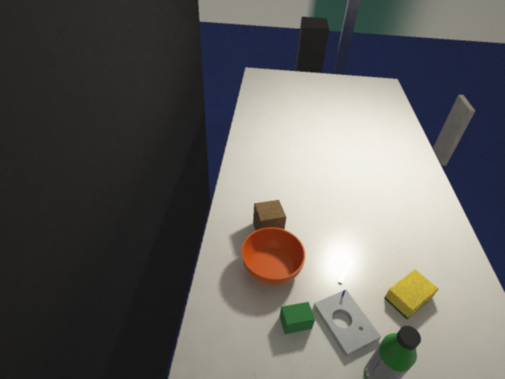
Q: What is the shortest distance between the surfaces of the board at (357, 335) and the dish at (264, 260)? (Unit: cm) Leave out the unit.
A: 6
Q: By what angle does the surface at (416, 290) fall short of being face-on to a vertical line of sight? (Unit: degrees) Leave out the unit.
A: 0
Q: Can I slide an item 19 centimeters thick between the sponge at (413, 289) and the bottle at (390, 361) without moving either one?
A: Nope.
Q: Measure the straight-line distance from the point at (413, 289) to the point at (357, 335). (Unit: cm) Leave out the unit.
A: 16
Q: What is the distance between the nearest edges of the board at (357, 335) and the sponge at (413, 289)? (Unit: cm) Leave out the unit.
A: 7
